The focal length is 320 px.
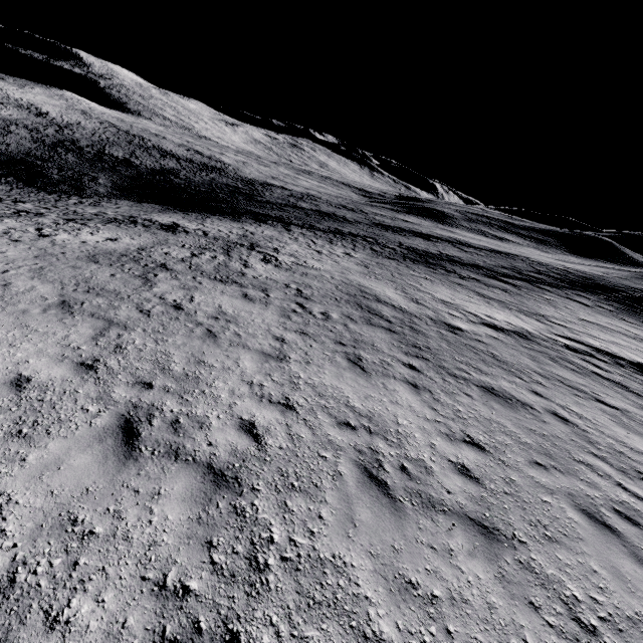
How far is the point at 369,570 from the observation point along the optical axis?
402 centimetres

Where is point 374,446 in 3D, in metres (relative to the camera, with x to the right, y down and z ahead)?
(1.01, 2.40, 6.17)

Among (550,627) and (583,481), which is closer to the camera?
(550,627)

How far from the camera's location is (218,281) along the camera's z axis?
14242 millimetres

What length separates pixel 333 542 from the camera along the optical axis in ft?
14.0

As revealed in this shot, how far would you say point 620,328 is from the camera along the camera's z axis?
22.6 metres

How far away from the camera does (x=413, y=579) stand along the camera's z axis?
4035mm

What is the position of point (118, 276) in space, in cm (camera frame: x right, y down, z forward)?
(-773, -170, 1222)

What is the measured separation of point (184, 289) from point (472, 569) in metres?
11.7

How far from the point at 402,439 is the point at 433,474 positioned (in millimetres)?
904

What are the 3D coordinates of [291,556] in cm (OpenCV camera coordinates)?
(-37, 290, 398)

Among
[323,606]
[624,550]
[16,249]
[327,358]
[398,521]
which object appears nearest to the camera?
[323,606]

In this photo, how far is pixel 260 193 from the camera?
2628 inches

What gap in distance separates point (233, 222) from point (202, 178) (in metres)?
41.5

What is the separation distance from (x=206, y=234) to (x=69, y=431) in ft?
79.0

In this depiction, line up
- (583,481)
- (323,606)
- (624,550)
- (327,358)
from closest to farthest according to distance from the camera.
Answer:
(323,606), (624,550), (583,481), (327,358)

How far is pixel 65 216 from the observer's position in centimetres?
2502

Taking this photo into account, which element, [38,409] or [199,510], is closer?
[199,510]

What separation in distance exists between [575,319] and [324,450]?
24141 millimetres

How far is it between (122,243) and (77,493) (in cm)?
1736

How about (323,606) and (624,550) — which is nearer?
(323,606)

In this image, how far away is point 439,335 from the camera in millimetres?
13547

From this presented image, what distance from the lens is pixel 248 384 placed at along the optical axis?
7227 mm
